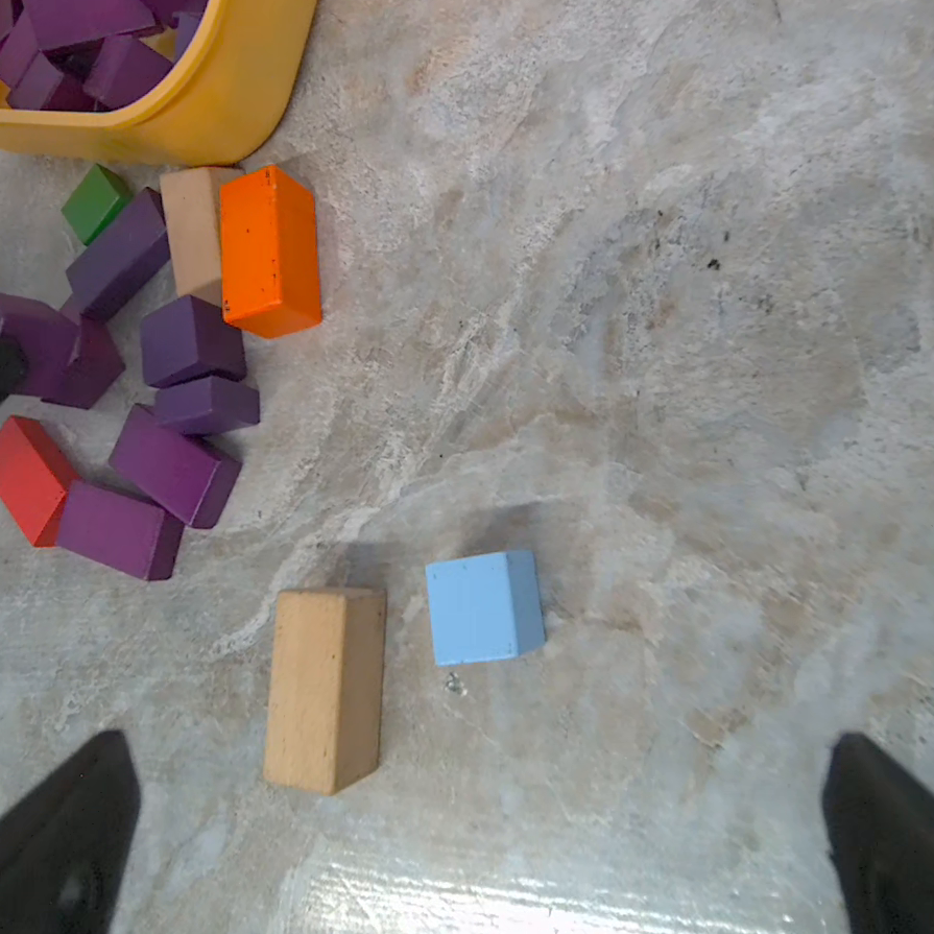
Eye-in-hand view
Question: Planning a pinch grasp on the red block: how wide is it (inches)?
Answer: 1.5

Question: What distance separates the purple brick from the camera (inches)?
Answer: 13.0

